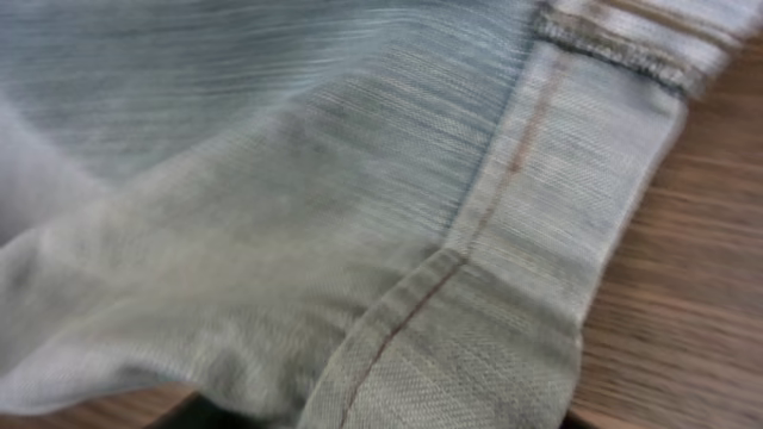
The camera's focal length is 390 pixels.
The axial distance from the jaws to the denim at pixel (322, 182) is 3.2 centimetres.
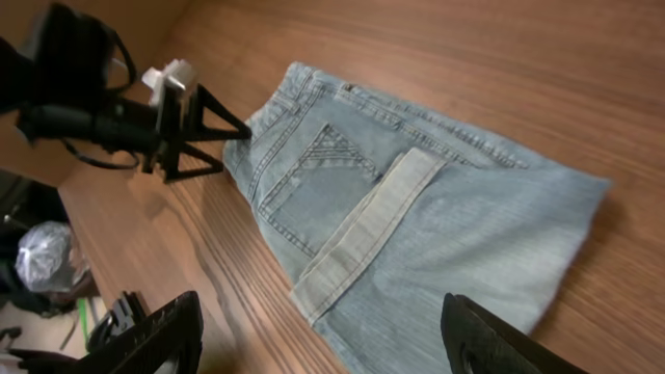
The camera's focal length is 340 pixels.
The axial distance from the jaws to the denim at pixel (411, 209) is 20.5 centimetres.
